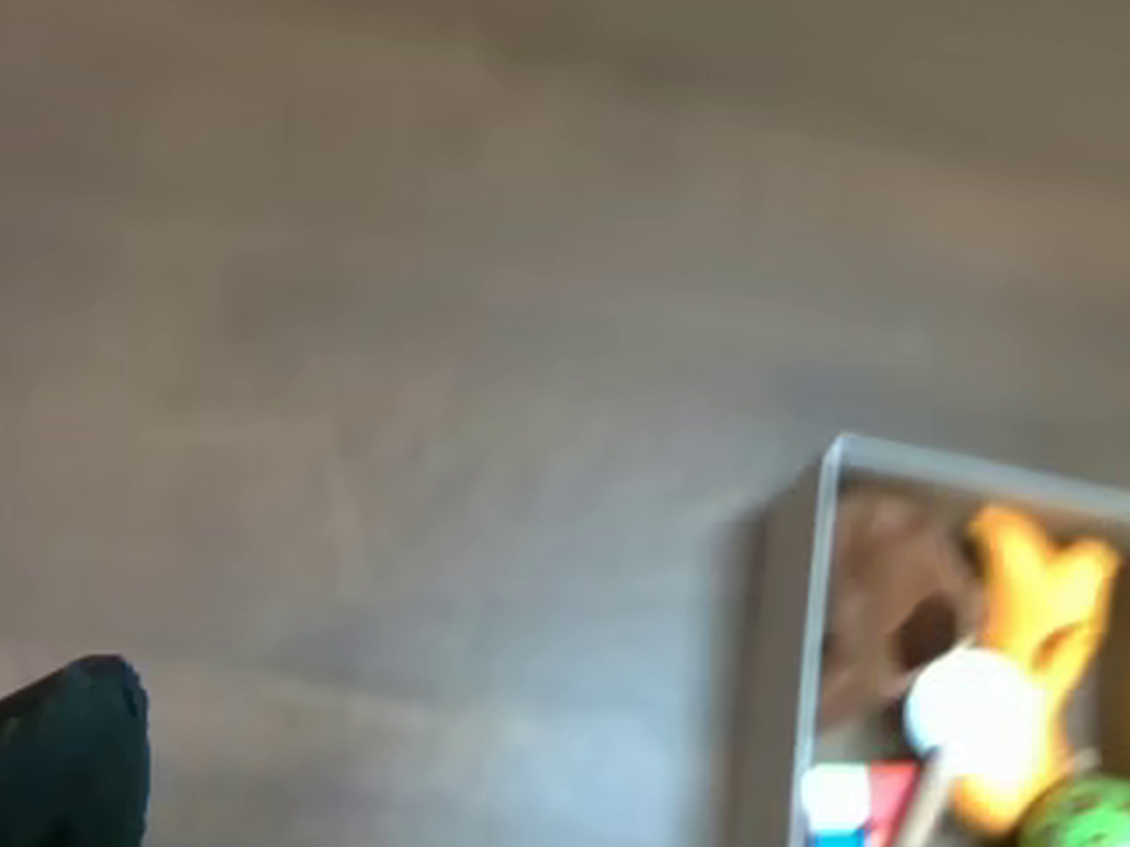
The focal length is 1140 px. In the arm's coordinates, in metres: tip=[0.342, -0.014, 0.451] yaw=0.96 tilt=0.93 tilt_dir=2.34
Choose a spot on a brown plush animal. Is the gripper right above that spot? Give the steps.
Brown plush animal: at (900, 579)
Going straight down, the gripper lands at: (449, 832)
Gap right in the image: about 0.169 m
Gap up in the image: about 0.098 m
Image right, in the arm's axes = (cos(yaw), sin(yaw)) = (cos(0.96), sin(0.96)) = (0.574, 0.819)
Image up, in the arm's axes = (-sin(yaw), cos(yaw)) = (-0.819, 0.574)
Move = gap right * image right + gap up * image up = 0.169 * (0.574, 0.819) + 0.098 * (-0.819, 0.574) = (0.017, 0.195) m
Goal = tip + move = (0.342, -0.014) + (0.017, 0.195) = (0.359, 0.181) m
Length of the move = sqrt(0.017^2 + 0.195^2) = 0.196 m
Lined up (within 0.02 m)? 0.196 >= 0.02, so no
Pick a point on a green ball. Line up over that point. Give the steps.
Green ball: at (1103, 834)
Going straight down, the gripper lands at: (449, 832)
Gap right in the image: about 0.259 m
Gap up in the image: about 0.002 m
Image right, in the arm's axes = (cos(yaw), sin(yaw)) = (cos(0.96), sin(0.96)) = (0.574, 0.819)
Image up, in the arm's axes = (-sin(yaw), cos(yaw)) = (-0.819, 0.574)
Move = gap right * image right + gap up * image up = 0.259 * (0.574, 0.819) + 0.002 * (-0.819, 0.574) = (0.147, 0.213) m
Goal = tip + move = (0.342, -0.014) + (0.147, 0.213) = (0.489, 0.199) m
Length of the move = sqrt(0.147^2 + 0.213^2) = 0.259 m
Already lined up (within 0.02 m)? 0.259 >= 0.02, so no
